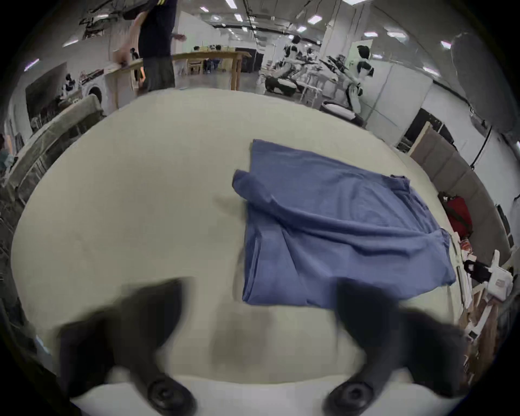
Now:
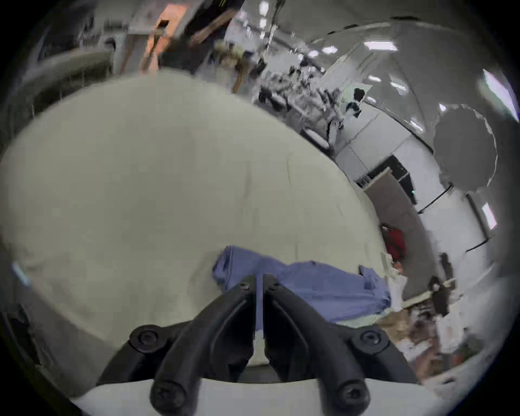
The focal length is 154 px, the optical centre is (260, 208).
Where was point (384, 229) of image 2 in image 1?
[445, 200]
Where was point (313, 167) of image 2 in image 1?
[347, 145]
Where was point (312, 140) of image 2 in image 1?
[336, 114]
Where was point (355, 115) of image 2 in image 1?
[369, 75]
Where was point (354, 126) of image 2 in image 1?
[373, 87]
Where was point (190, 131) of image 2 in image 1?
[153, 158]
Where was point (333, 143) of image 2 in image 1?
[358, 111]
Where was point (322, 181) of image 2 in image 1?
[363, 161]
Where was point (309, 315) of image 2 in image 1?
on the gripper
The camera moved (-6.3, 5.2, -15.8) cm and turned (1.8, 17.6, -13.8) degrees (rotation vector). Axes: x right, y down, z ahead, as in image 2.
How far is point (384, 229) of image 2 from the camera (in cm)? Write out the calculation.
Match in image 1: (445, 200)
Lens distortion: too large to triangulate
Estimated depth ≈ 93.7 cm
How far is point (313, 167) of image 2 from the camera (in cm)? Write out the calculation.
Match in image 1: (347, 145)
Lens distortion: too large to triangulate
Estimated depth ≈ 67.5 cm
